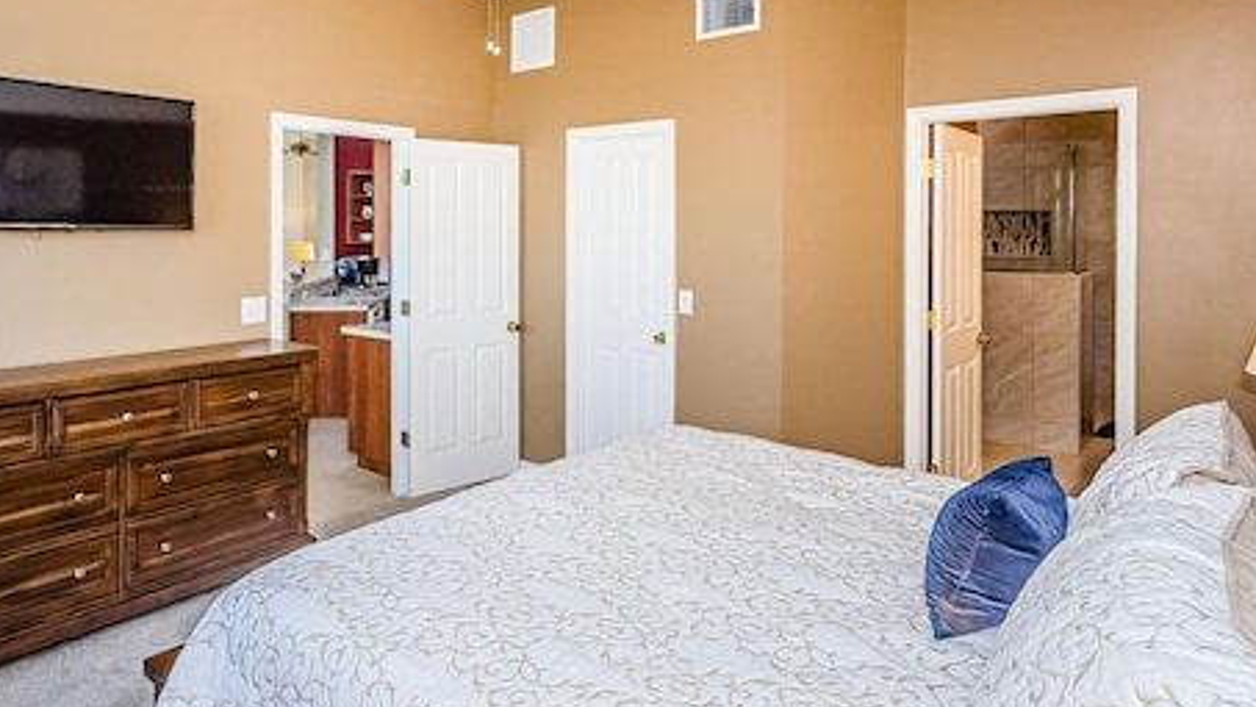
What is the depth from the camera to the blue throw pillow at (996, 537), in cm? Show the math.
Edge pixels: (1051, 461), (930, 626)
Real size across the line of sight ≈ 38.5 cm
Apparent size = √((1051 − 930)² + (626 − 461)²) = 205 px
Focal length ≈ 840 px
Distance = focal length × real size / apparent size = 840 × 38.5 / 205 = 157.8 cm
